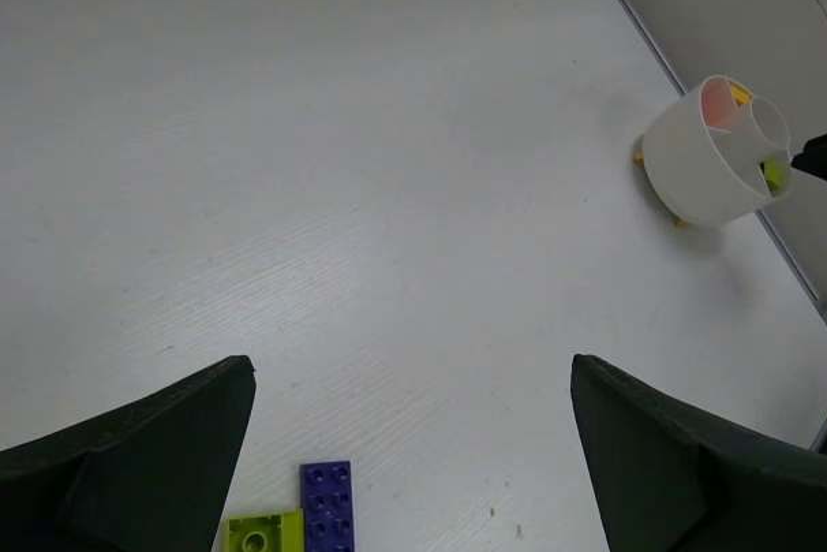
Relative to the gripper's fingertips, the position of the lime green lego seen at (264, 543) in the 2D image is lower.
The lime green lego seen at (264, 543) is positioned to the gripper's left.
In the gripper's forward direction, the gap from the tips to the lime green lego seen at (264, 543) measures 0.5 cm.
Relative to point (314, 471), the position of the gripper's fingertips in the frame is higher.
